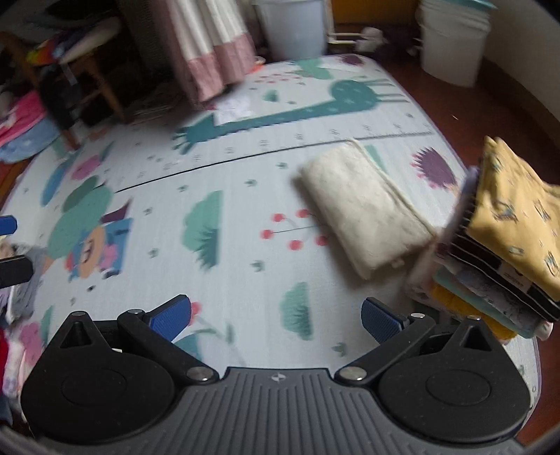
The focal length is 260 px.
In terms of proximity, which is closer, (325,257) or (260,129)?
(325,257)

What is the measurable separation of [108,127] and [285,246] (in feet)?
3.882

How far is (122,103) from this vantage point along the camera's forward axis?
3.372ft

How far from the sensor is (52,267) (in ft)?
2.061

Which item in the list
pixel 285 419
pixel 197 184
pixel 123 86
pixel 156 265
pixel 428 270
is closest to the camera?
pixel 285 419

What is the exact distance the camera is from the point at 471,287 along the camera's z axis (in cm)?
25.5

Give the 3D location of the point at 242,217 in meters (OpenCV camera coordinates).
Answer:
(-0.075, -0.047, 0.583)

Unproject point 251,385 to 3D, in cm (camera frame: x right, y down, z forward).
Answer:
(-0.6, 3.4, 5.3)

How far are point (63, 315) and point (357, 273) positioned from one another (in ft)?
2.516

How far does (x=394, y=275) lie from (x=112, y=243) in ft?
2.285

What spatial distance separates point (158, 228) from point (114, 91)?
940 mm

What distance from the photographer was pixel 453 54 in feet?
2.246

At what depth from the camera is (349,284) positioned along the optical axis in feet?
1.511

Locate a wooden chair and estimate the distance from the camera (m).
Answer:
[105,86], 0.830 m

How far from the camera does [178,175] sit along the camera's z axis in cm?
70.4

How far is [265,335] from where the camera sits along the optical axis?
1.443 ft

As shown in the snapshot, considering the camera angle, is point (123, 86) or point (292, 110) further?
point (123, 86)

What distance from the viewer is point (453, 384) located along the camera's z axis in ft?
0.146
